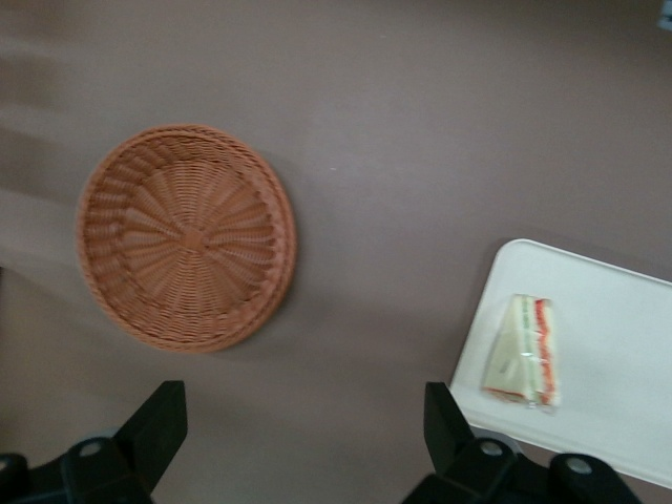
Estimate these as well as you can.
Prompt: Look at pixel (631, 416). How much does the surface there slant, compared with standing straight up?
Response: Approx. 90°.

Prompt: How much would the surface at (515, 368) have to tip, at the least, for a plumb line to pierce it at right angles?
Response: Approx. 85°.

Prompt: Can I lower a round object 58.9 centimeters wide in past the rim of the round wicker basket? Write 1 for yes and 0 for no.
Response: 0

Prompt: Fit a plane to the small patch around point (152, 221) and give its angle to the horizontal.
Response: Approx. 0°.

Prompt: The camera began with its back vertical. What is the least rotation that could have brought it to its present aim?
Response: Approx. 83°.

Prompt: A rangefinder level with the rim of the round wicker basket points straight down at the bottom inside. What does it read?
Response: Approx. 4.4 centimeters.

